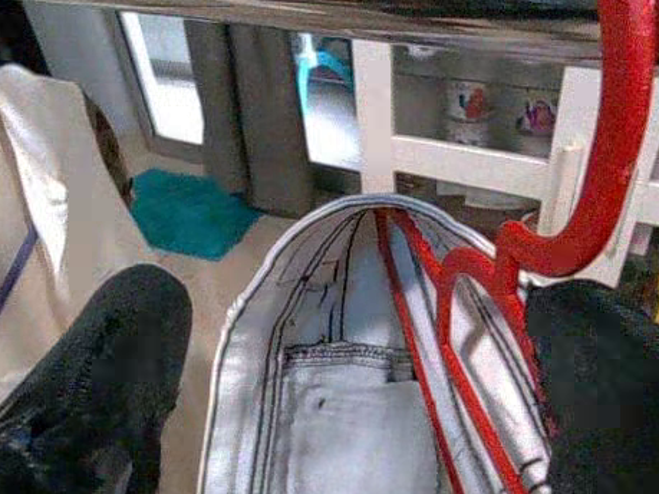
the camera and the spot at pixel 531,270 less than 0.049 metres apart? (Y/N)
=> N
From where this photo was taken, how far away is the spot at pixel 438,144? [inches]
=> I'd say 34.2 inches.
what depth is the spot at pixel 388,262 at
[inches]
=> Approximately 9.5 inches.
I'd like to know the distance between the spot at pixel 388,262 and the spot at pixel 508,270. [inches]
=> The distance is about 5.2 inches.
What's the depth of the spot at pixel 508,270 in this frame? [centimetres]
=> 11.0 centimetres or so.
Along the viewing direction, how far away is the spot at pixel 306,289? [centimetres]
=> I'd estimate 24.9 centimetres.
